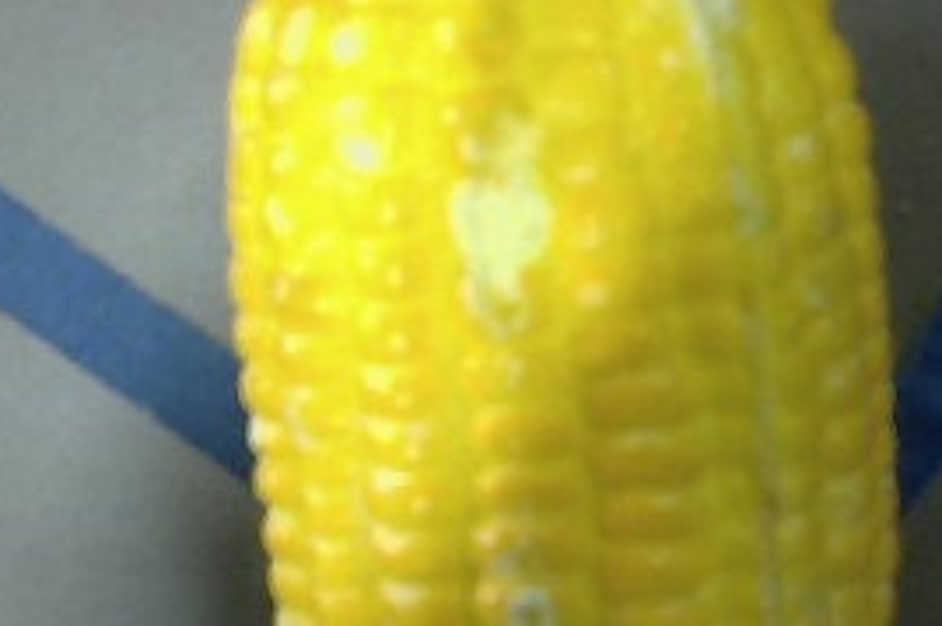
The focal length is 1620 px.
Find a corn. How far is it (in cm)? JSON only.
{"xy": [558, 232], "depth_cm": 10.6}
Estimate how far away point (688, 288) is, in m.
0.107
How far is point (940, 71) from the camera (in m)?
0.154
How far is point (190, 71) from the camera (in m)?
0.157
